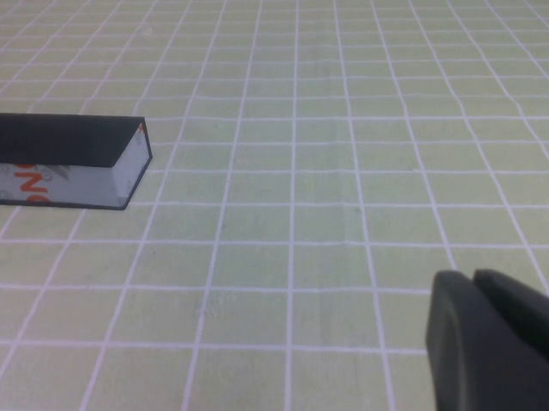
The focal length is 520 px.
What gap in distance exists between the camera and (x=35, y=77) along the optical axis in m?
0.588

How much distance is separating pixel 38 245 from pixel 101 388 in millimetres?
133

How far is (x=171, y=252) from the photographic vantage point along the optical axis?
0.354 metres

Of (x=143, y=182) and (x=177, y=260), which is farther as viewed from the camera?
(x=143, y=182)

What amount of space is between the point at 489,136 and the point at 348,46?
0.236m

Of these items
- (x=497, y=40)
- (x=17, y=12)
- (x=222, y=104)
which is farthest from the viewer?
(x=17, y=12)

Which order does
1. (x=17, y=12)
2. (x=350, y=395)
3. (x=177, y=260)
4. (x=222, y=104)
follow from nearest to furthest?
(x=350, y=395) → (x=177, y=260) → (x=222, y=104) → (x=17, y=12)

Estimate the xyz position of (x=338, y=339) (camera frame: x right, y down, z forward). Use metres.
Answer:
(0.036, 0.075, 0.292)

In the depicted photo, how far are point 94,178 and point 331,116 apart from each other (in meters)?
0.228

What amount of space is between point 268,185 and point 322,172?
0.046 metres

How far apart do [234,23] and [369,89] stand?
25.2cm

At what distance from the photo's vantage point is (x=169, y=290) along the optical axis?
32.5 centimetres

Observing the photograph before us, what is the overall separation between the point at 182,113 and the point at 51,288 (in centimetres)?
23.6

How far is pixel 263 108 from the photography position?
1.680 ft

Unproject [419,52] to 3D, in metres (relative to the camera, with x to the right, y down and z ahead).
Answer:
(0.164, -0.173, 0.602)

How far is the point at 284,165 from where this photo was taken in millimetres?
434

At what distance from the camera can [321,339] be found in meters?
0.292

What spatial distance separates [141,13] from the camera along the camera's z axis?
0.741 metres

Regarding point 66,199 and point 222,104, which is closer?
point 66,199

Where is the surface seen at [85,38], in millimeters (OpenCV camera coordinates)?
(-241, -213, 676)

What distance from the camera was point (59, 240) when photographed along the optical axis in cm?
36.6

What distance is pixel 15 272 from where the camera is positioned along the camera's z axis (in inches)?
13.46

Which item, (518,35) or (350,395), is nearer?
(350,395)
